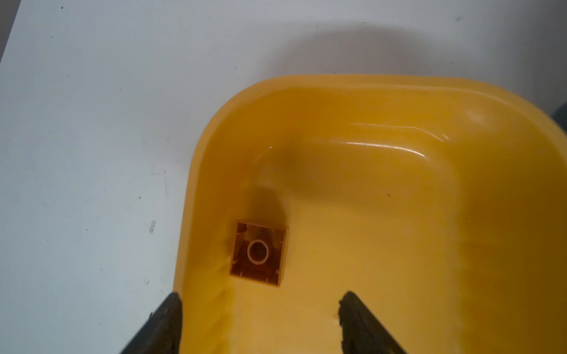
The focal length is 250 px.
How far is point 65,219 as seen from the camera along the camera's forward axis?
19.3 cm

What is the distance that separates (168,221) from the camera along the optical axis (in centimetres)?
18.5

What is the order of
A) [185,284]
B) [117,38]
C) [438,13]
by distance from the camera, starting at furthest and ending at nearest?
[117,38], [438,13], [185,284]

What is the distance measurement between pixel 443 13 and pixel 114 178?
0.897 ft

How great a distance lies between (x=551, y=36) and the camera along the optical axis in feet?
0.57

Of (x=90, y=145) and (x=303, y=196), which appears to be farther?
(x=90, y=145)

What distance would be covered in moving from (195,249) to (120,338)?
0.405 ft

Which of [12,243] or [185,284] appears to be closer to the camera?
[185,284]

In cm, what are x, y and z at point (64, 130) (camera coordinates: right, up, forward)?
(-19.2, 3.9, 20.0)

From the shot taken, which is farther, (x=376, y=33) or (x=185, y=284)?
(x=376, y=33)

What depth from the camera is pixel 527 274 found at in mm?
123

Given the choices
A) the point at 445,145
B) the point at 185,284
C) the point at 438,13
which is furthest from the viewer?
the point at 438,13

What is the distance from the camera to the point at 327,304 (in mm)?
169

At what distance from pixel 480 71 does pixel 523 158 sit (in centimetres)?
8.5

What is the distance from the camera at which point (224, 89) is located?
0.626 feet

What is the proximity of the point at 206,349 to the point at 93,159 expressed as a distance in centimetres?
16.4

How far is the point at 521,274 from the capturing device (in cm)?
12.6

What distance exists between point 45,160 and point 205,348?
20.1 cm

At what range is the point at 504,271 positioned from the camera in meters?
0.14

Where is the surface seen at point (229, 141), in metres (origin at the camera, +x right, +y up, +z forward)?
(-0.030, 0.018, 0.133)

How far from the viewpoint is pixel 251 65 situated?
0.19m

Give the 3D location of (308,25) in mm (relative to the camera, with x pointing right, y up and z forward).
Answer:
(19, 110, 190)

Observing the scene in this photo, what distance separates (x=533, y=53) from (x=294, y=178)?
171mm
